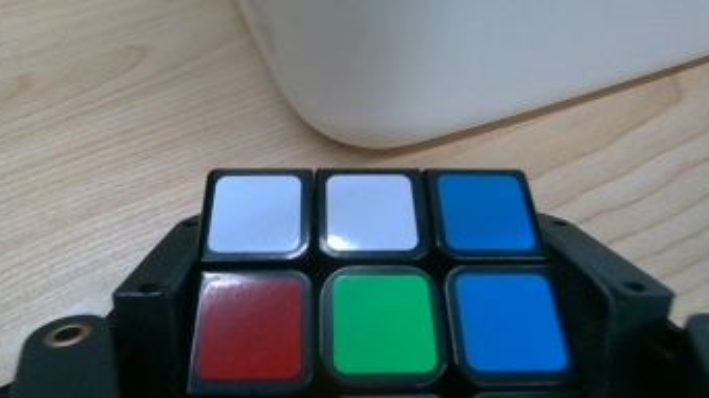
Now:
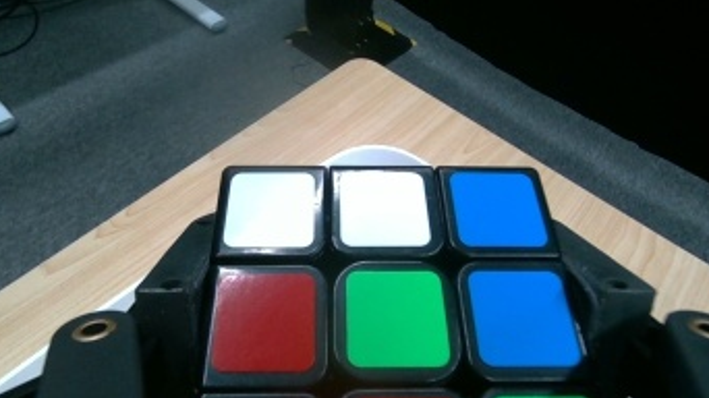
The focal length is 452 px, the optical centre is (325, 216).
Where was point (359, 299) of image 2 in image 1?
moved
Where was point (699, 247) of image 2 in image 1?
out of view
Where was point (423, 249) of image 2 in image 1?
moved
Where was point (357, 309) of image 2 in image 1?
moved
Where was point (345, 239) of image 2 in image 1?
moved
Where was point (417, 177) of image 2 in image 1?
moved
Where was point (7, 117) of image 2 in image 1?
out of view
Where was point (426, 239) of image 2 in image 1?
moved
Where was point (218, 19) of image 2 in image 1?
out of view
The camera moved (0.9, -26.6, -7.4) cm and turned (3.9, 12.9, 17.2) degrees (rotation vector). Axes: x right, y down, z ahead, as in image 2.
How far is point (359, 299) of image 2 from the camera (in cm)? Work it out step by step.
In image 1: it moved, so can't triangulate
Estimated depth ≈ 7.7 cm
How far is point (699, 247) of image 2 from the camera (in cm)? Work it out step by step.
In image 1: out of view, so can't triangulate
Estimated depth ≈ 116.0 cm
